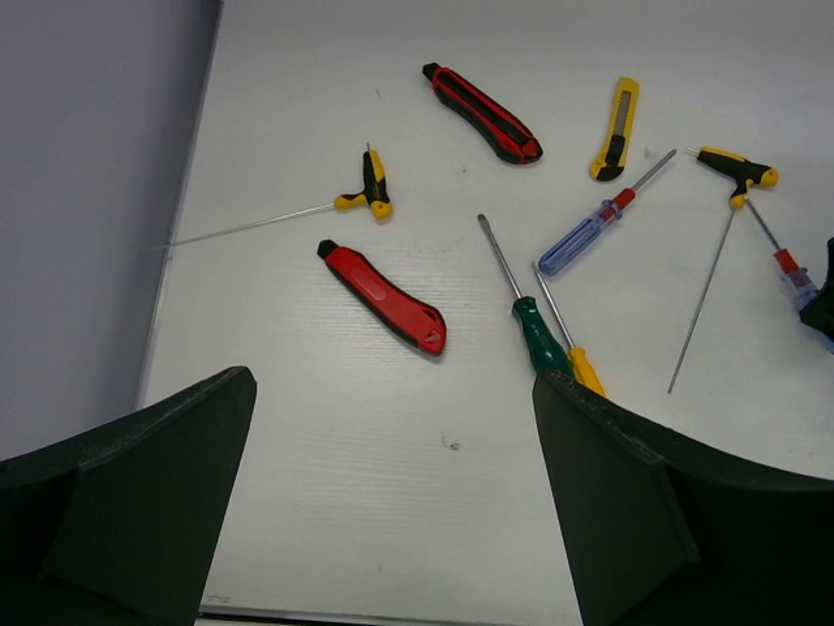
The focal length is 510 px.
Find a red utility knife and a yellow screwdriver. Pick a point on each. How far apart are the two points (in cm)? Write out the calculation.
Red utility knife: at (415, 320), depth ≈ 45.5 cm
Yellow screwdriver: at (577, 355), depth ≈ 45.0 cm
Gap in the image plane ≈ 14.7 cm
Depth gap = 45.5 - 45.0 = 0.5 cm
Distance = sqrt(gap in the image plane^2 + depth gap^2) = sqrt(14.7^2 + 0.5^2) = 14.7 cm
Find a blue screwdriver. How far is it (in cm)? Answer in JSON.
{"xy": [583, 235], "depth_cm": 48.0}
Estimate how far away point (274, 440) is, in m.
0.451
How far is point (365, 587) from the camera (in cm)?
41.5
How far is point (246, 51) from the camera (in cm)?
57.1
